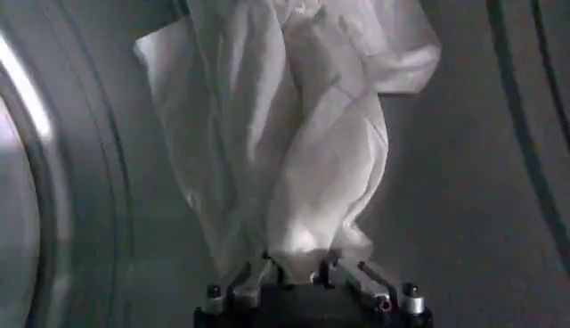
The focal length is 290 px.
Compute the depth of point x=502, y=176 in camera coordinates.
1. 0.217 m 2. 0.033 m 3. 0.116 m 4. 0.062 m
1. 0.217 m
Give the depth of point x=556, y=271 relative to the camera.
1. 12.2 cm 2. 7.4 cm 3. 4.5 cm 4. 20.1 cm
4. 20.1 cm
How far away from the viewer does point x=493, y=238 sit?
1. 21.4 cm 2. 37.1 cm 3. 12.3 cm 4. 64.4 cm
1. 21.4 cm
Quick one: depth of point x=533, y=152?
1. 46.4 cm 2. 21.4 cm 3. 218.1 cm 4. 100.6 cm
2. 21.4 cm
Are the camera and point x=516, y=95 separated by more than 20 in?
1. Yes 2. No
2. No
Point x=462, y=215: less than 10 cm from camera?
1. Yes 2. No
2. No
